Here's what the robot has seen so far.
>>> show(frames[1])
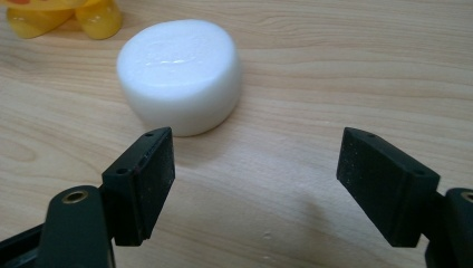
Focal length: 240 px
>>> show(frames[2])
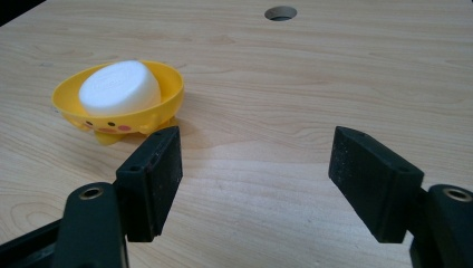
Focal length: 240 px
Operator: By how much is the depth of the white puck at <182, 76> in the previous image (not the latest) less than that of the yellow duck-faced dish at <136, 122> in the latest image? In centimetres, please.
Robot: 8.1 cm
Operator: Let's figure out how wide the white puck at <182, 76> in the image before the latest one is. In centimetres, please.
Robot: approximately 5.8 cm
